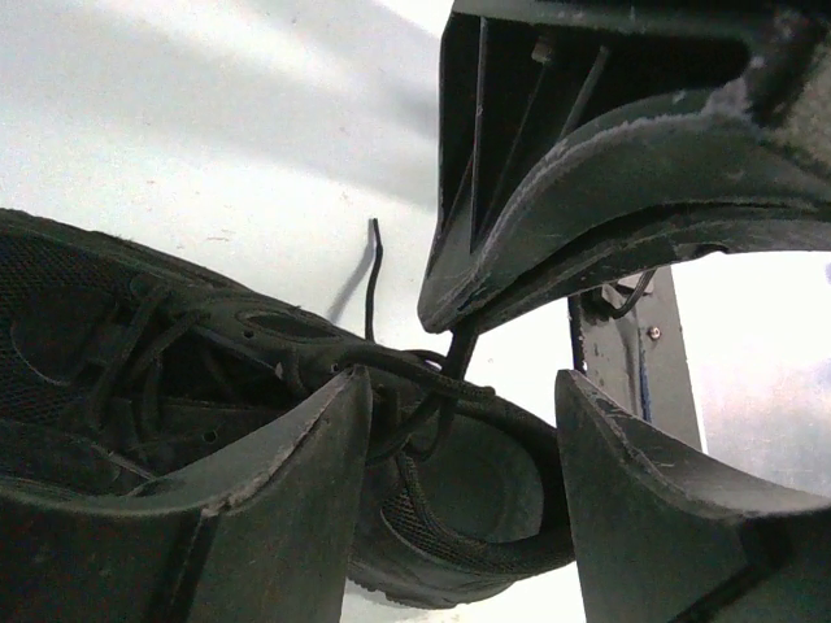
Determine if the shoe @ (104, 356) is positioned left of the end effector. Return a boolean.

True

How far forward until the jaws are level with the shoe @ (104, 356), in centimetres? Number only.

1.1

